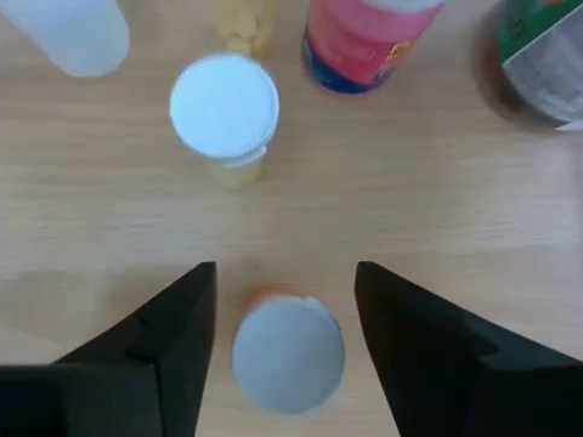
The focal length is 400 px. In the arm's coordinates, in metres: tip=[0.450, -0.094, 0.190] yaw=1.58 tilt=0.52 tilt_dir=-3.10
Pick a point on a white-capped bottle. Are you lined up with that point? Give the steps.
White-capped bottle: at (226, 107)
Spot straight below the gripper: (296, 283)
Gap right in the image ~ -0.018 m
Gap up in the image ~ 0.041 m
Image right, in the arm's axes = (cos(yaw), sin(yaw)) = (cos(1.58), sin(1.58)) = (-0.009, 1.000)
Image up, in the arm's axes = (-sin(yaw), cos(yaw)) = (-1.000, -0.009)
Move = gap right * image right + gap up * image up = -0.018 * (-0.009, 1.000) + 0.041 * (-1.000, -0.009) = (-0.041, -0.018) m
New position = tip + move = (0.450, -0.094) + (-0.041, -0.018) = (0.409, -0.112) m
Length of the move = sqrt((-0.041)**2 + (-0.018)**2) = 0.045 m
Lined up (within 0.02 m)? 0.045 >= 0.02, so no
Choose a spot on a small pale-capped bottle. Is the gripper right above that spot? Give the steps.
Small pale-capped bottle: at (288, 356)
Spot straight below the gripper: (296, 283)
Gap right in the image ~ -0.003 m
Gap up in the image ~ -0.017 m
Image right, in the arm's axes = (cos(yaw), sin(yaw)) = (cos(1.58), sin(1.58)) = (-0.009, 1.000)
Image up, in the arm's axes = (-sin(yaw), cos(yaw)) = (-1.000, -0.009)
Move = gap right * image right + gap up * image up = -0.003 * (-0.009, 1.000) + (-0.017) * (-1.000, -0.009) = (0.017, -0.003) m
New position = tip + move = (0.450, -0.094) + (0.017, -0.003) = (0.467, -0.097) m
Length of the move = sqrt(0.017**2 + (-0.003)**2) = 0.017 m
Lined up (within 0.02 m)? 0.017 < 0.02, so yes
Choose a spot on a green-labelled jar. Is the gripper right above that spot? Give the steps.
Green-labelled jar: at (571, 61)
Spot straight below the gripper: (296, 283)
Gap right in the image ~ 0.086 m
Gap up in the image ~ 0.067 m
Image right, in the arm's axes = (cos(yaw), sin(yaw)) = (cos(1.58), sin(1.58)) = (-0.009, 1.000)
Image up, in the arm's axes = (-sin(yaw), cos(yaw)) = (-1.000, -0.009)
Move = gap right * image right + gap up * image up = 0.086 * (-0.009, 1.000) + 0.067 * (-1.000, -0.009) = (-0.068, 0.085) m
New position = tip + move = (0.450, -0.094) + (-0.068, 0.085) = (0.382, -0.009) m
Length of the move = sqrt((-0.068)**2 + 0.085**2) = 0.109 m
Lined up (within 0.02 m)? 0.109 >= 0.02, so no
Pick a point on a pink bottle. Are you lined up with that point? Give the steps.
Pink bottle: at (364, 43)
Spot straight below the gripper: (296, 283)
Gap right in the image ~ 0.022 m
Gap up in the image ~ 0.070 m
Image right, in the arm's axes = (cos(yaw), sin(yaw)) = (cos(1.58), sin(1.58)) = (-0.009, 1.000)
Image up, in the arm's axes = (-sin(yaw), cos(yaw)) = (-1.000, -0.009)
Move = gap right * image right + gap up * image up = 0.022 * (-0.009, 1.000) + 0.070 * (-1.000, -0.009) = (-0.070, 0.021) m
New position = tip + move = (0.450, -0.094) + (-0.070, 0.021) = (0.380, -0.073) m
Length of the move = sqrt((-0.070)**2 + 0.021**2) = 0.073 m
Lined up (within 0.02 m)? 0.073 >= 0.02, so no
